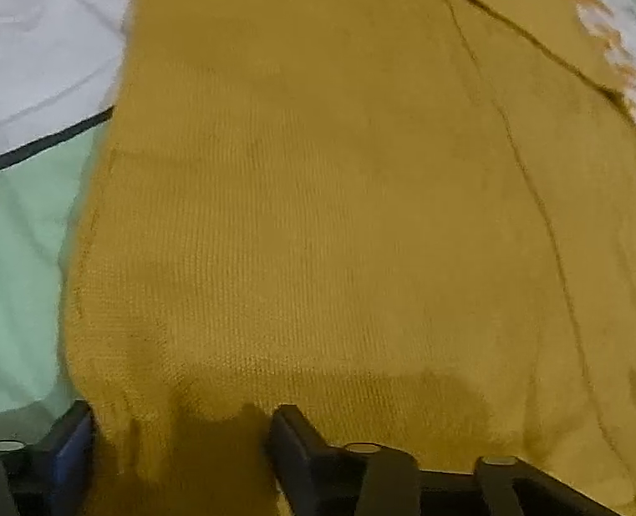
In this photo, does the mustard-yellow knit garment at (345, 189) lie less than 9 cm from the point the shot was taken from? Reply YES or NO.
NO.
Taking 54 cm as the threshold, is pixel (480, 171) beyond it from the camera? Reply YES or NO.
NO.
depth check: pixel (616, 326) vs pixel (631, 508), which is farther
Pixel (616, 326).
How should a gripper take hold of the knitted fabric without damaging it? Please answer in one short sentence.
It should pinch a fold gently and lift slowly, so that the knit does not snag or stretch.
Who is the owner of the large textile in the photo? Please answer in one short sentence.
The owner cannot be determined from the photo.
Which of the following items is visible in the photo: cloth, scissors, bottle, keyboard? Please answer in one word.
Cloth
